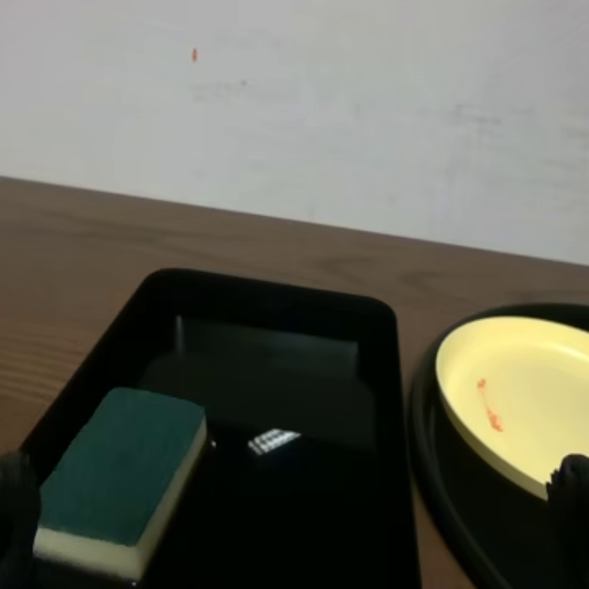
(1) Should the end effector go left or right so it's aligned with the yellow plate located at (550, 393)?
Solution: right
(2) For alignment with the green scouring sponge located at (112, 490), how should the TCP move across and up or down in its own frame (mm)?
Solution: 86 left; 121 down
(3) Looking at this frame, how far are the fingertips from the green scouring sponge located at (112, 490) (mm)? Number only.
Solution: 187
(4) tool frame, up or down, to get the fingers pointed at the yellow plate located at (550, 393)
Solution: down
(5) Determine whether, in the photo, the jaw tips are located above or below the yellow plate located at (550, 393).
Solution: below
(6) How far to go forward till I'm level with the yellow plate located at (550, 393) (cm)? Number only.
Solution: 24.5
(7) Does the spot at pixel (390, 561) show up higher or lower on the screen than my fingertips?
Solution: lower
